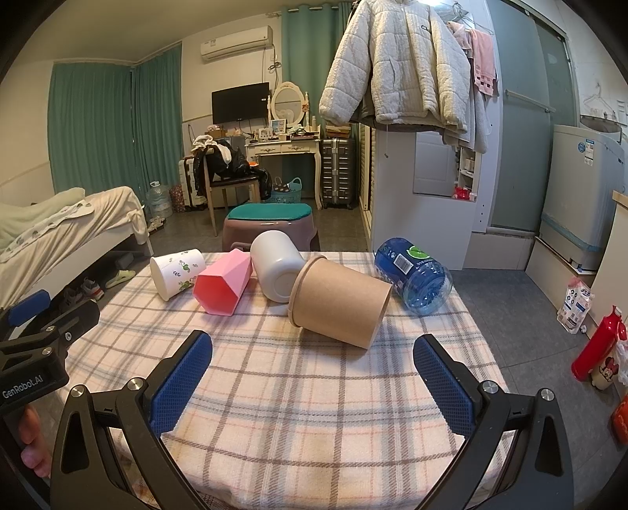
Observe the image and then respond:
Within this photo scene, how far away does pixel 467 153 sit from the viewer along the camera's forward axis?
2365mm

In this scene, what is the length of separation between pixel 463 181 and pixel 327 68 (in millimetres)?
2102

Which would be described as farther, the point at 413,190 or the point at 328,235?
the point at 328,235

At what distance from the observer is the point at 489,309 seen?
101.0cm

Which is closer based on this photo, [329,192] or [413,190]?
[413,190]

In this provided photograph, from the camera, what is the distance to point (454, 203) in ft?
3.70

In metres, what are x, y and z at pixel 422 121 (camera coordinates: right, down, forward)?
(0.465, -0.609, 0.832)

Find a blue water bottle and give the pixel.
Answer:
[412,275]

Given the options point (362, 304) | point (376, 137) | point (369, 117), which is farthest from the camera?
point (376, 137)

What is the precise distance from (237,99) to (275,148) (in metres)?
0.95

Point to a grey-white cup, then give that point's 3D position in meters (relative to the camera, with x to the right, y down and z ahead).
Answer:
[275,271], at (-0.048, 0.010, 0.299)

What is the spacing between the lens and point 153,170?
2890 millimetres

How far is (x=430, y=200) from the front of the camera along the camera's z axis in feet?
3.74

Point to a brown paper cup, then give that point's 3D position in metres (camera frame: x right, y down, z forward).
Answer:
(338, 302), at (0.023, 0.037, 0.226)

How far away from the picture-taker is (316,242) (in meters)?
0.89

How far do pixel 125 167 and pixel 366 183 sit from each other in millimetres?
3394

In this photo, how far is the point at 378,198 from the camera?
117.9 cm

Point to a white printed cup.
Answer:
(177, 273)

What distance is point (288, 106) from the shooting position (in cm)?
225.3

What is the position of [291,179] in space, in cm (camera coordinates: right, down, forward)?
(-24.7, -91.9, 253.2)

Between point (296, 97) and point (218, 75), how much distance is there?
1131 mm

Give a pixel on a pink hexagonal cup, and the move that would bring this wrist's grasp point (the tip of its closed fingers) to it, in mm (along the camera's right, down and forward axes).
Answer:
(224, 286), offset (-113, -7, 157)
